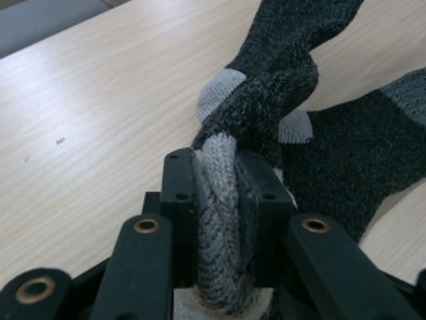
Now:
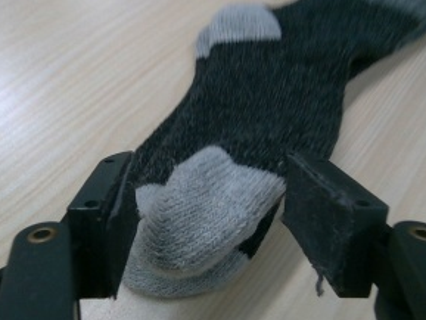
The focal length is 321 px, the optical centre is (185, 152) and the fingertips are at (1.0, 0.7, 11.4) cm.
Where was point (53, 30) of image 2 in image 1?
[127, 98]
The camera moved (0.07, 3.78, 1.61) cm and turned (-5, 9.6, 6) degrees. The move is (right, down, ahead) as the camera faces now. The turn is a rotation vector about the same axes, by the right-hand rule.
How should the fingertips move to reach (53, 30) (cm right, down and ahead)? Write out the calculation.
Match in image 1: (127, 98)
Lens distortion: small
With the camera's turn undone = (127, 98) rotated by (5, -9.6, -6) degrees = (60, 75)
Parallax in y = 75 - 30 = 45 px
Pixels from centre = 75 - 152 = -77 px
Depth = (focal length * move down - pixels from centre * move ahead) / parallax = (321 * 3.78 - (-77) * 1.61) / 45 = (1213.38 - (-123.97)) / 45 = 1337.35 / 45 = 29.7 cm
Right of the camera = (x - centre x) * depth / focal length = (53 - 185) * 29.7 / 321 = -12.2 cm
Down from the camera = (y - centre y) * depth / focal length = (30 - 152) * 29.7 / 321 = -11.3 cm
Offset = (right, down, depth) - fingertips = (-12.2, -11.3, 29.7) - (1.0, 0.7, 11.4) = (-13.2, -12.0, 18.3) cm
Would the fingertips close on that exact spot? no
